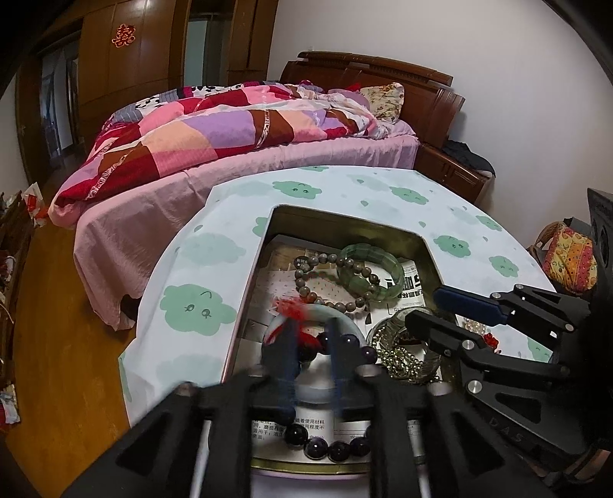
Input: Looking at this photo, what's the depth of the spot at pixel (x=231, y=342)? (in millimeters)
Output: approx. 105 millimeters
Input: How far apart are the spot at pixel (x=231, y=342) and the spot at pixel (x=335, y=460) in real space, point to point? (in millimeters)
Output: approx. 88 millimeters
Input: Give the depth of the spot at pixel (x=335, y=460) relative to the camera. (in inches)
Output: approx. 3.8 inches
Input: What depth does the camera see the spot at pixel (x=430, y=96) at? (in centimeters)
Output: approx. 121.4 centimeters
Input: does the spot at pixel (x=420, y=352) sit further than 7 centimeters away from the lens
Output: yes
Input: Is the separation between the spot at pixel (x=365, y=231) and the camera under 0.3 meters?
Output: yes
